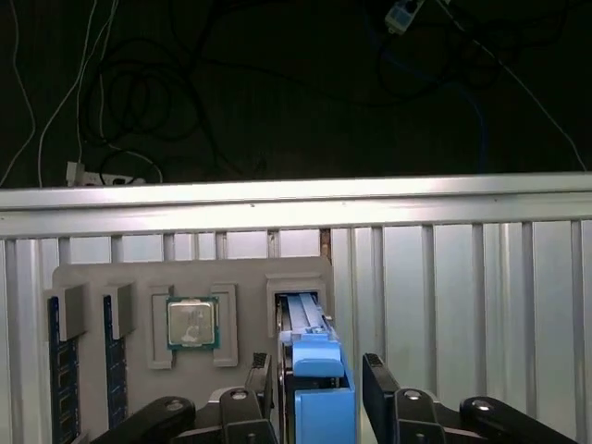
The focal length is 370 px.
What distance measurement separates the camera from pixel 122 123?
110.0 cm

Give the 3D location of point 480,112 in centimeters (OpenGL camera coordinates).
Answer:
(57.1, 35.4, -112.3)

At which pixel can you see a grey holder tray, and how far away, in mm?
[102,277], 268 mm

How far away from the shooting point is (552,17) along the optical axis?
1.123 meters

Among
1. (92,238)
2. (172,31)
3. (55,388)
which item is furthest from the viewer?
(172,31)

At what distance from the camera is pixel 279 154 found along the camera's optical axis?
43.48 inches

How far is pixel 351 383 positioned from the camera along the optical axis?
126 millimetres

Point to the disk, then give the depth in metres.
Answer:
[318, 388], 0.124 metres

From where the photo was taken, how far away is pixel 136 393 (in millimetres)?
268

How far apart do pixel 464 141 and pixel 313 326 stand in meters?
1.134

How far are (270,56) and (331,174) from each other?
399mm

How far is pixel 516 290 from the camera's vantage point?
11.22 inches

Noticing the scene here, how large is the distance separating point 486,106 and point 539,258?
1.008 m

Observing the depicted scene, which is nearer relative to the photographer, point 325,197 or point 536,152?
point 325,197

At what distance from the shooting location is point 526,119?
1.127 meters

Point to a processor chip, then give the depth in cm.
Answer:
(191, 324), 25.7 cm

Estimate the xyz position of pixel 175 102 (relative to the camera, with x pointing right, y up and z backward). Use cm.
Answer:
(-36.5, 37.6, -109.9)

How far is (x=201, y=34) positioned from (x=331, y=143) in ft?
1.680

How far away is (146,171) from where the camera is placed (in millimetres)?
1100

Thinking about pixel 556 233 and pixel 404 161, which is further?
pixel 404 161
